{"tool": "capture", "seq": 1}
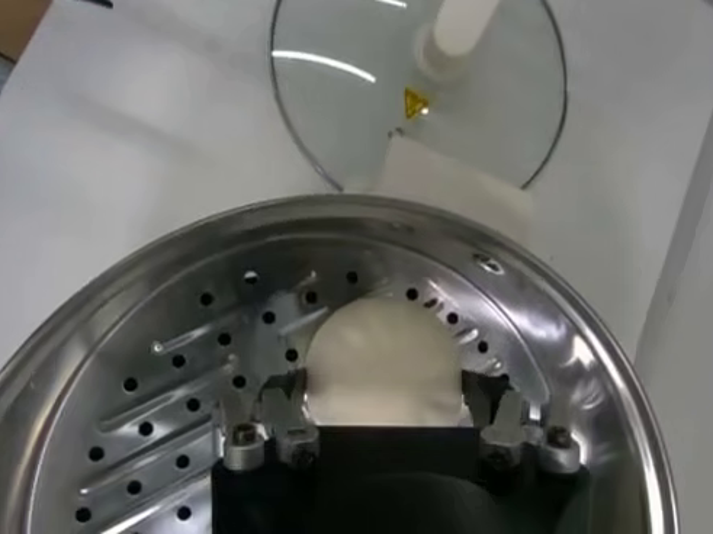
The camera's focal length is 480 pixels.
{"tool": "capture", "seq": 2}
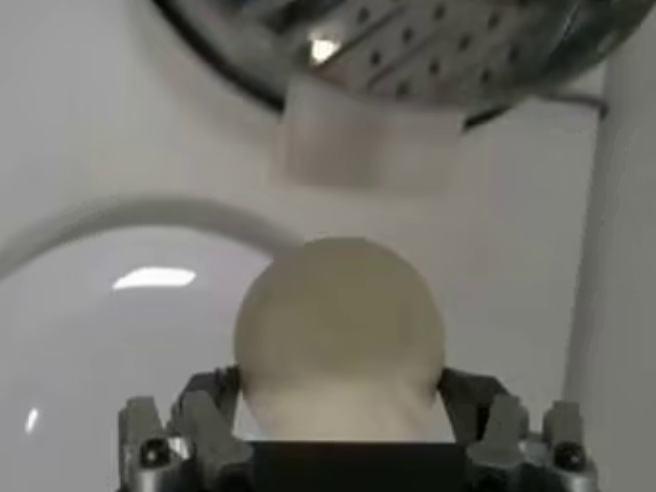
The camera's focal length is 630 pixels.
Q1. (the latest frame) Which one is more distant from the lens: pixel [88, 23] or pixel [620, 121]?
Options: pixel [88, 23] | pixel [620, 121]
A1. pixel [620, 121]

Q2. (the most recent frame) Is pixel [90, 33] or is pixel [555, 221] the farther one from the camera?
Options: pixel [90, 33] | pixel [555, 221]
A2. pixel [555, 221]

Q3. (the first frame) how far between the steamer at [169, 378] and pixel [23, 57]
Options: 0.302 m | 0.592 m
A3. 0.302 m

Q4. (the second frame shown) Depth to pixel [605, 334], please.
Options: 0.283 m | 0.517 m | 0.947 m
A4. 0.517 m

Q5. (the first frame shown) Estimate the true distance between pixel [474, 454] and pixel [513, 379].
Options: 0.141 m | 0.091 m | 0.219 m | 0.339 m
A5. 0.141 m

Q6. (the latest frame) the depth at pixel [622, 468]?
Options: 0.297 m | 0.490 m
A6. 0.490 m

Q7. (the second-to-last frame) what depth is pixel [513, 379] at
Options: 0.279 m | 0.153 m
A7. 0.279 m

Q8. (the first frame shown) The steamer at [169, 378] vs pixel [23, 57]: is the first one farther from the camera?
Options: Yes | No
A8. No

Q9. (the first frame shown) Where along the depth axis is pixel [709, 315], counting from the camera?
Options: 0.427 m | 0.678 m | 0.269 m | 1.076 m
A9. 0.427 m

